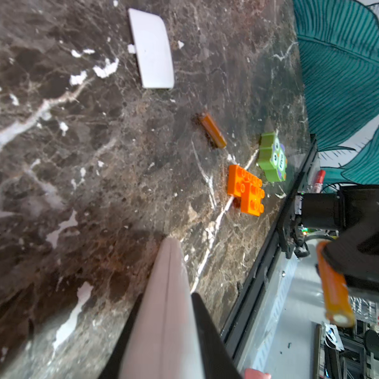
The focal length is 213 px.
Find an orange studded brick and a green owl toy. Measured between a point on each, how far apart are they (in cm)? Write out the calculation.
Orange studded brick: at (248, 193), depth ≈ 23.6 cm
Green owl toy: at (272, 157), depth ≈ 29.4 cm
Gap in the image plane ≈ 7.1 cm
Depth gap = 29.4 − 23.6 = 5.8 cm
Straight-line distance = √(gap in the image plane² + depth gap²) = √(7.1² + 5.8²) = 9.2 cm
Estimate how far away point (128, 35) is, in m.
0.146
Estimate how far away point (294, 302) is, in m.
0.396
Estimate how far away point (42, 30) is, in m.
0.108
